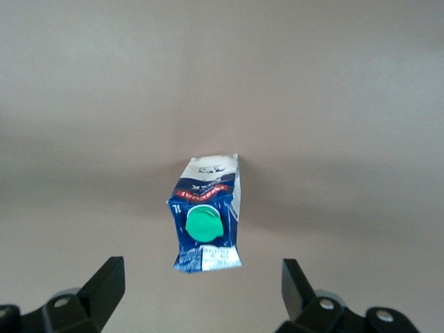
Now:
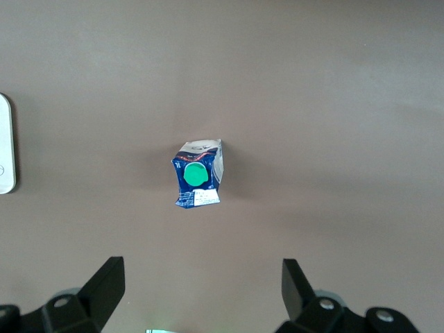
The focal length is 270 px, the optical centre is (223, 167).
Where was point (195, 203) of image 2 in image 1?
[204, 266]
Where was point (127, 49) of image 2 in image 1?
[111, 35]
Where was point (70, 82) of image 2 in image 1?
[39, 81]
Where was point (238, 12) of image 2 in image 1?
out of view
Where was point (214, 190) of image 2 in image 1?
[233, 248]
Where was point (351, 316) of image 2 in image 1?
on the gripper
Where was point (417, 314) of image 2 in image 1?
out of view
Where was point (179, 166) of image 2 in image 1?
[179, 211]
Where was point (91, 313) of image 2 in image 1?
on the gripper
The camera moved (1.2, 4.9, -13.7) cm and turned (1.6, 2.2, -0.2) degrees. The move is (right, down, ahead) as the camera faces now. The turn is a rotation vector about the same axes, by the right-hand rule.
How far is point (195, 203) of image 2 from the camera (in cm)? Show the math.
Same point in image 1: (204, 266)
Lens distortion: small
Corrected for the turn = (204, 266) rotated by (-1.6, -2.2, 0.2) degrees = (193, 275)
Disparity in y = 275 − 203 = 72 px
Pixels from centre = 275 − 167 = 108 px
Depth = (focal length × move down − pixels from centre × move ahead) ÷ disparity = (270 × 4.9 − 108 × (-13.7)) ÷ 72 = (1323 − (-1479.6)) ÷ 72 = 2802.6 ÷ 72 = 38.9 cm
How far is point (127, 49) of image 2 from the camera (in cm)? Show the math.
Same point in image 1: (111, 35)
Lens distortion: small
Corrected for the turn = (111, 35) rotated by (-1.6, -2.2, 0.2) degrees = (101, 42)
Disparity in x = 101 − 127 = -26 px
Pixels from centre = 101 − 223 = -122 px
Depth = (focal length × move right − pixels from centre × move ahead) ÷ disparity = (270 × 1.2 − (-122) × (-13.7)) ÷ (-26) = (324 − 1671.4) ÷ (-26) = -1347.4 ÷ (-26) = 51.8 cm
